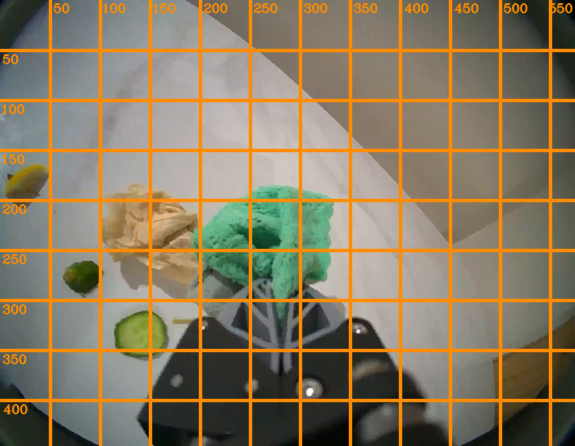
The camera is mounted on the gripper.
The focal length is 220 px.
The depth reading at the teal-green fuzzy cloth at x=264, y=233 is 105 mm.
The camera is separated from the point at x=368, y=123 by 761 mm.
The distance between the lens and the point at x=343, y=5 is 550 mm.
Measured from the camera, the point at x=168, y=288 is 147 mm away.
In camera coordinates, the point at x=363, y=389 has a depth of 45 mm.
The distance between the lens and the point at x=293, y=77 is 732 mm.
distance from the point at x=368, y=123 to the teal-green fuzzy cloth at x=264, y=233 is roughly 812 mm
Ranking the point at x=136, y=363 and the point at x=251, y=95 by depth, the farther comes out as the point at x=251, y=95.
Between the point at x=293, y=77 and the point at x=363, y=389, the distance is 874 mm.
